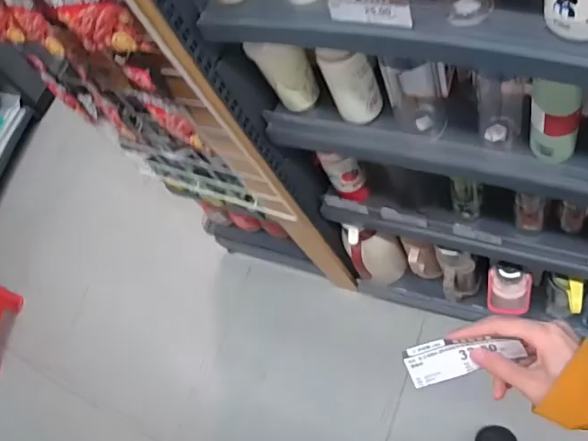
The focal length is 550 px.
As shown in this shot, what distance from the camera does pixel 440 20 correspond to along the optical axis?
1.934 ft

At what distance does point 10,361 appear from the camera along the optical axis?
6.690 feet

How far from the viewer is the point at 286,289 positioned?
174.6cm

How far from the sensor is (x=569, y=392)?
0.35 meters

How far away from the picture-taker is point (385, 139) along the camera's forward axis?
35.35 inches

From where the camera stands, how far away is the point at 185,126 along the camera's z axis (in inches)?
33.83
